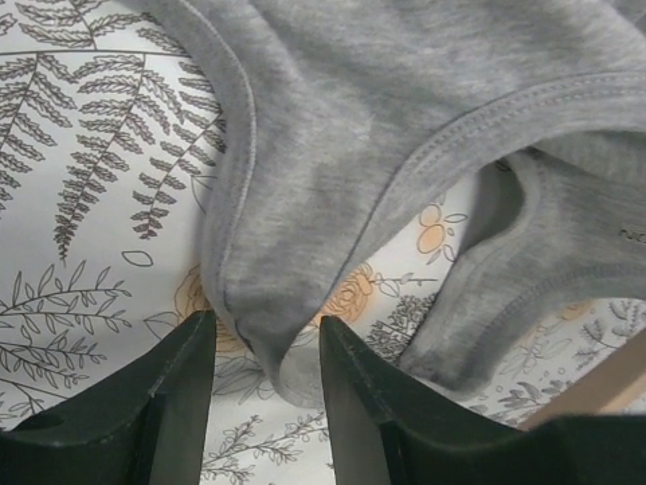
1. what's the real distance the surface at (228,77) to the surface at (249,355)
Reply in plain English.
Somewhere around 9.3 cm.
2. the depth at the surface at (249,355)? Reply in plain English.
18.0 cm or so.
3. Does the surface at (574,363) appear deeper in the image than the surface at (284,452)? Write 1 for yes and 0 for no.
1
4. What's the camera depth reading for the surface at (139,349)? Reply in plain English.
It's about 15.7 cm away.
